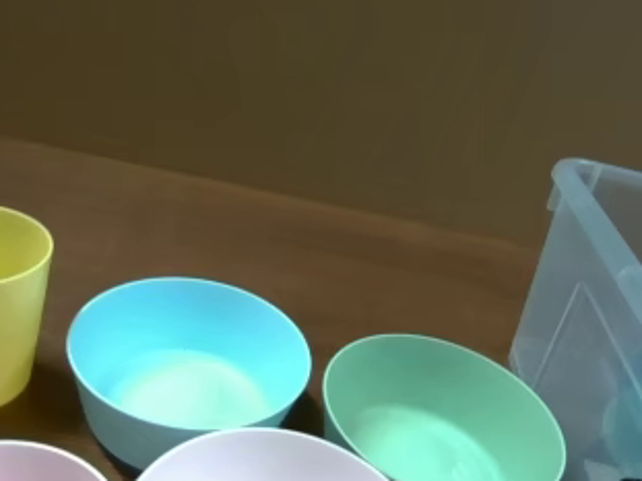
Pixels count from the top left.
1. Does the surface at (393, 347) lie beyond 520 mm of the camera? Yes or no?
no
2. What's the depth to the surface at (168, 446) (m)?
0.28 m
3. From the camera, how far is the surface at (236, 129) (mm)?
604 mm
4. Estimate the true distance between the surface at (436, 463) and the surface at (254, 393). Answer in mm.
104 mm
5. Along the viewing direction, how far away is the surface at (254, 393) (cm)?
36 cm
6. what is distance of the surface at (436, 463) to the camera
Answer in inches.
14 in
